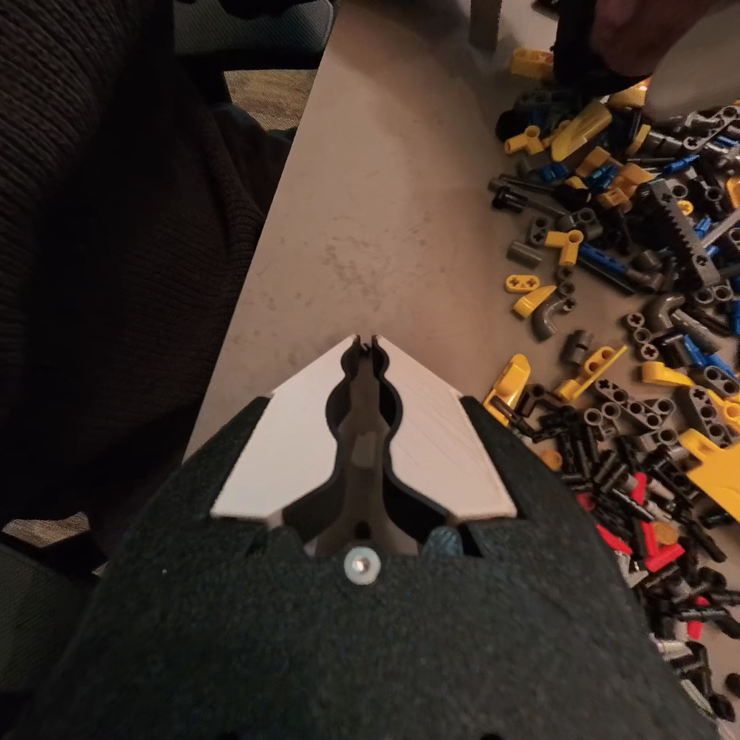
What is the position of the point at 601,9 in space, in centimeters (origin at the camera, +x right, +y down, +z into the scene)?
(8.3, -12.9, 11.1)

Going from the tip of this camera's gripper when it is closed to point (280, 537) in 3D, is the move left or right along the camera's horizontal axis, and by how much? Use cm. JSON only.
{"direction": "left", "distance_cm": 1.7}

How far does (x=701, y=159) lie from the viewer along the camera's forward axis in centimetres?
14.9

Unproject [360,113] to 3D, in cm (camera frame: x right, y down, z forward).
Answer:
(-0.5, -14.9, 18.1)

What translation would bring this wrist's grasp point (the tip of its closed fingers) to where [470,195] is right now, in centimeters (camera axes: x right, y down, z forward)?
(5.3, -7.9, 1.3)

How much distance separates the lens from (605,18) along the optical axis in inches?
4.43

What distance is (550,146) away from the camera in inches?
6.32

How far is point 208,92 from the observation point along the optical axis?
0.329 metres

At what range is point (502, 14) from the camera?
0.597ft

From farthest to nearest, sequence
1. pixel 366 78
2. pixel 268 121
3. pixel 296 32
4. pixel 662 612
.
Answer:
pixel 268 121
pixel 296 32
pixel 366 78
pixel 662 612

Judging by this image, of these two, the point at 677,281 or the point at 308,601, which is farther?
the point at 677,281

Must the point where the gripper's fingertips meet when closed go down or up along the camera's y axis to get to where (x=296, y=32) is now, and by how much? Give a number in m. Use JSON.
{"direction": "up", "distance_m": 0.280}

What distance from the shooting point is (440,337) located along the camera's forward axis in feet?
0.512

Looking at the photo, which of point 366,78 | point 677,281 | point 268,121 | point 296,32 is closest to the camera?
point 677,281

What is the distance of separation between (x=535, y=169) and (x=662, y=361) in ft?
0.368

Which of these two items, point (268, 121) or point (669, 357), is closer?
point (669, 357)

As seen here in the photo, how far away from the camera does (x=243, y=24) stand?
0.272 meters

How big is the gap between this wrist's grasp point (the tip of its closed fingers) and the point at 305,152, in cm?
12.1

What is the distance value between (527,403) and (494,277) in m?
0.065

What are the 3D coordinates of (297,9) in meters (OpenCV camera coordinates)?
(-0.062, -0.312, 0.269)

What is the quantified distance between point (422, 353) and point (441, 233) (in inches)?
2.58

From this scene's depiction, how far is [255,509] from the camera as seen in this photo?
65 millimetres

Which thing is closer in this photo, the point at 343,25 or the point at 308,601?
the point at 308,601

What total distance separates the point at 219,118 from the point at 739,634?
48.5 centimetres

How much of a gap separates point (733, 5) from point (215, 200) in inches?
10.00

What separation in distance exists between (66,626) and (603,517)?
0.362 meters

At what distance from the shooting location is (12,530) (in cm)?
82.3
